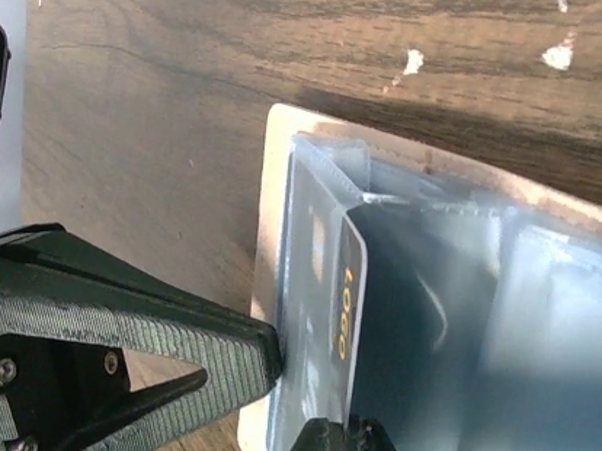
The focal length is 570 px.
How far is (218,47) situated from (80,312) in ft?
0.326

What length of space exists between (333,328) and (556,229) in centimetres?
4.2

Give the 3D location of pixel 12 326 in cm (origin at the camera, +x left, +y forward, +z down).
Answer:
(6.6, 13.2, 2.3)

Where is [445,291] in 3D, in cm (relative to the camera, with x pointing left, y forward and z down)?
(-2.4, 9.1, 1.1)

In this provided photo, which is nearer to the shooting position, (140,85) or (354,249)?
(354,249)

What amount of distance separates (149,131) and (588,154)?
194mm

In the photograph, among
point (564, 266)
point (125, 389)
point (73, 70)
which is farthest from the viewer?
point (73, 70)

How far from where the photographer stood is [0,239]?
6.61 inches

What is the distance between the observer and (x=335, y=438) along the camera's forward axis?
84 millimetres

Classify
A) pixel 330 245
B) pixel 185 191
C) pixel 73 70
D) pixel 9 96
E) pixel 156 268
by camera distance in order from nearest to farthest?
pixel 330 245 < pixel 185 191 < pixel 156 268 < pixel 73 70 < pixel 9 96

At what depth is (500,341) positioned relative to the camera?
0.284 ft

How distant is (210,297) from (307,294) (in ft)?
0.297

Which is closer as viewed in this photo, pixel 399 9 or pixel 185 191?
pixel 399 9

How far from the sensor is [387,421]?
0.096m

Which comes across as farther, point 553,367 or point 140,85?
point 140,85

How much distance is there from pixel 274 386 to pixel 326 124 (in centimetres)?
6.5

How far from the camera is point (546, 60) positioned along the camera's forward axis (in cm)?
9.1

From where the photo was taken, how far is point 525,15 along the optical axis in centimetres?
9.5

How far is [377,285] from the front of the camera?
9.4 centimetres

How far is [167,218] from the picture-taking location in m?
0.228

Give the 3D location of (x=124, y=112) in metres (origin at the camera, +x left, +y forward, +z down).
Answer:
(0.081, 0.270, -0.052)

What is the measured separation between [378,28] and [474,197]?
0.053 metres

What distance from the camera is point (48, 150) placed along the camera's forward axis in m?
0.409
